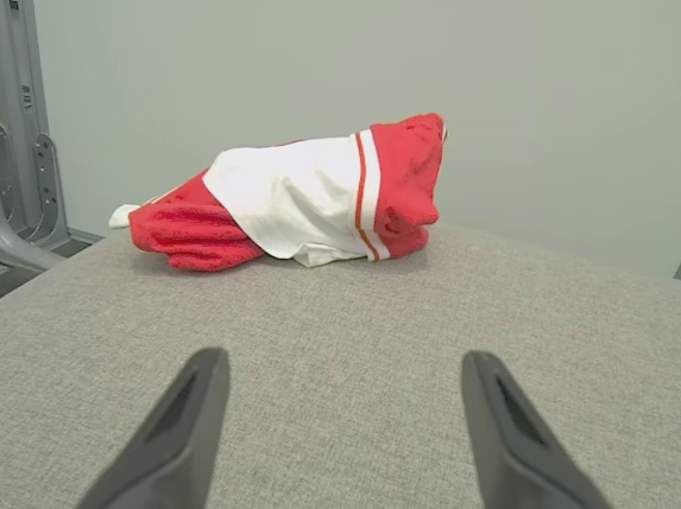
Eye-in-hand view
Q: Quick check: width of the garment at column 317, row 203?
a: 0.078 m
b: 0.175 m
c: 0.117 m
d: 0.263 m
A: a
